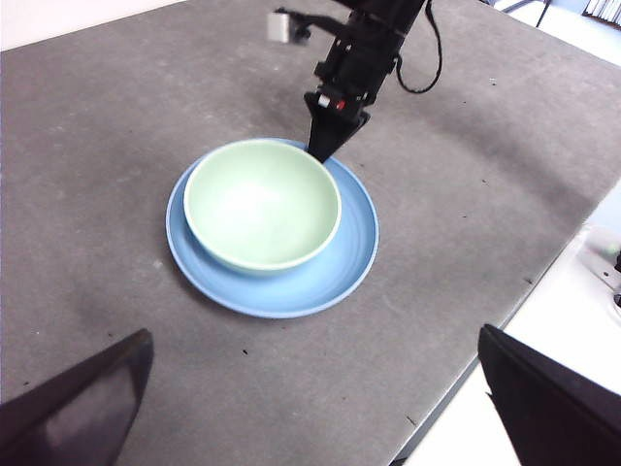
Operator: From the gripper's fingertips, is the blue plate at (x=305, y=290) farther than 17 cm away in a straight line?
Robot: yes
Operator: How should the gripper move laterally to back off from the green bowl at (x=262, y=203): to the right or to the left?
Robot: right
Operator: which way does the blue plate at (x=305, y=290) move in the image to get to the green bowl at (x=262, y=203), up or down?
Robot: up
